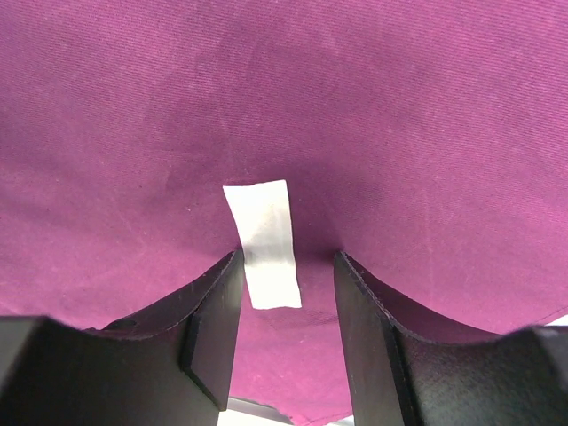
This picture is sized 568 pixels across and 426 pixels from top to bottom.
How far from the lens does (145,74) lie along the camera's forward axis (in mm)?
107

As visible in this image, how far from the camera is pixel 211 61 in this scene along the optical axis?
0.104 meters

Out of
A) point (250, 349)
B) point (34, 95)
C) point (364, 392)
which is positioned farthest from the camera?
point (250, 349)

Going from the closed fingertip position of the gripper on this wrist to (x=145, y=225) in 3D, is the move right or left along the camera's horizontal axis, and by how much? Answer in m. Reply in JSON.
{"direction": "left", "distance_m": 0.059}

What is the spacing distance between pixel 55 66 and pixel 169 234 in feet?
0.233

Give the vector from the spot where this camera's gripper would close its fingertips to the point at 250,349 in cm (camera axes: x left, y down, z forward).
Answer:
(2.1, 5.5, 4.4)

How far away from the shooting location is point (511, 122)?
0.355 feet

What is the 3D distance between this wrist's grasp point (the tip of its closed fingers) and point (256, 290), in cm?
2.7

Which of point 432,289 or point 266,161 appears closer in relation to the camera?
point 266,161

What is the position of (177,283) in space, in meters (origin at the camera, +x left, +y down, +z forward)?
(0.054, 0.031, 0.165)

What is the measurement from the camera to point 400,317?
0.258 feet

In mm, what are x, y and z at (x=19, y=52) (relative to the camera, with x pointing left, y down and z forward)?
(83, -51, 106)

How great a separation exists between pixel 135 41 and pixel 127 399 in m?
0.096

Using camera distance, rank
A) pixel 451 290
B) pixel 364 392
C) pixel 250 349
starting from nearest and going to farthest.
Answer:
1. pixel 364 392
2. pixel 451 290
3. pixel 250 349

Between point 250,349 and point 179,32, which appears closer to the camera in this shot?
point 179,32

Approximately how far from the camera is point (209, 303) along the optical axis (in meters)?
0.090

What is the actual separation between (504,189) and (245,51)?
100 mm

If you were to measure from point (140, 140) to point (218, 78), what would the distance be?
0.122ft

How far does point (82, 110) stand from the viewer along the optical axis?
0.116 metres

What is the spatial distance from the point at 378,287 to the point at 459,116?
0.059m

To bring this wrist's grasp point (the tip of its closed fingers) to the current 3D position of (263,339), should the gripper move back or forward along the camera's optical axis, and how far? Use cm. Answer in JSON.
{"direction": "forward", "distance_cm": 3.8}

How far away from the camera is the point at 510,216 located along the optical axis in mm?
129

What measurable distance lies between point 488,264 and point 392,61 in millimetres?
94

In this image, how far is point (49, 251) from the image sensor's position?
0.158 m

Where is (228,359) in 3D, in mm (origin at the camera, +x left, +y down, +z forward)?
(21, 48, 117)

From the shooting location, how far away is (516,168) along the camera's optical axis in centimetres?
11.7

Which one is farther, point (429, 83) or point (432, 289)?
point (432, 289)
